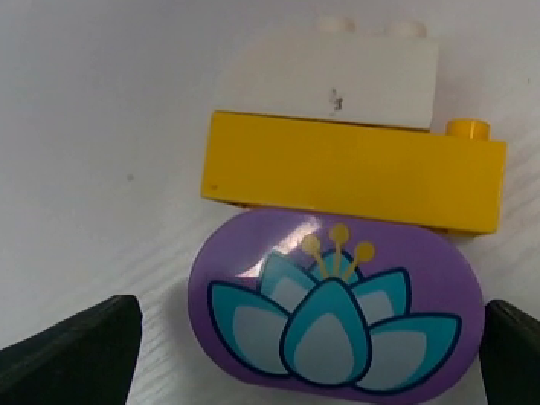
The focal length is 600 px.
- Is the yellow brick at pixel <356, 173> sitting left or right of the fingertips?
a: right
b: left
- a: right
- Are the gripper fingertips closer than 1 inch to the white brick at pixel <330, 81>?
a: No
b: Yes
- a: No
